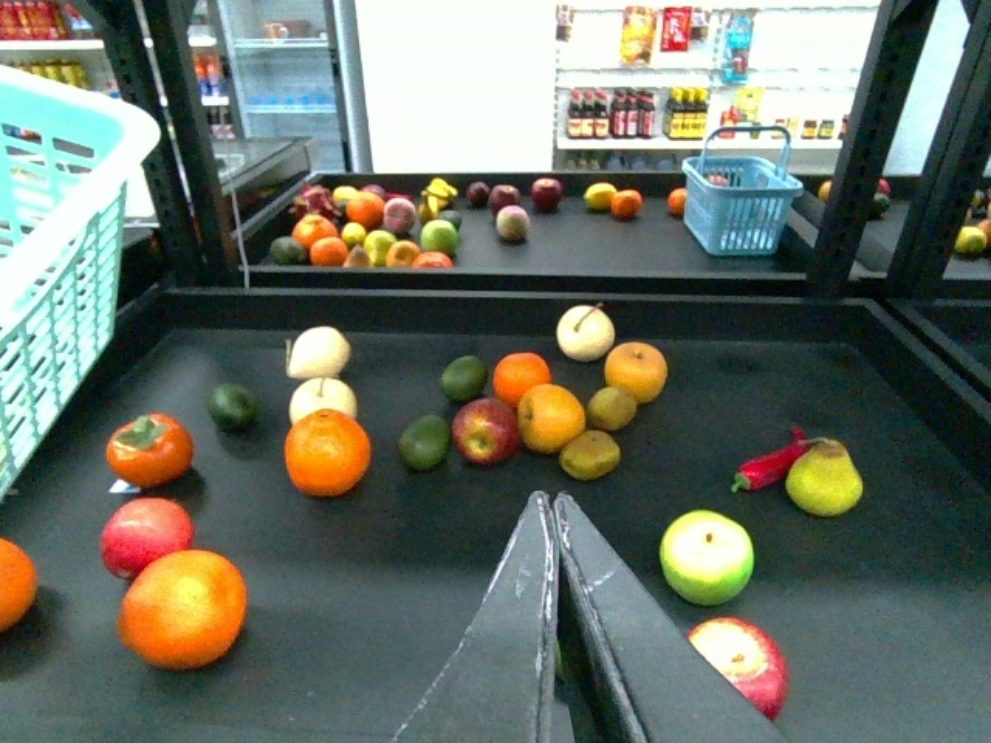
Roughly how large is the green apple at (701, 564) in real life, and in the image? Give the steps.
Actual size ≈ 8.8 cm
Edges: (680, 596), (731, 519)
Size in the image = √((731 − 680)² + (596 − 519)²) = 92 px
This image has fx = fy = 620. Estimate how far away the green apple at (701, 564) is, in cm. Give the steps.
Depth = focal length × actual size ÷ size in the image = 620 × 8.8 ÷ 92 = 59.3 cm
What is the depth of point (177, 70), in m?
0.92
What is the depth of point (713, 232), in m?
1.38
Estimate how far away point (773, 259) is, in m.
1.39
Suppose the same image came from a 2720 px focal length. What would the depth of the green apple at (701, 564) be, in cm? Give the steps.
Depth = focal length × actual size ÷ size in the image = 2720 × 8.8 ÷ 92 = 260.2 cm
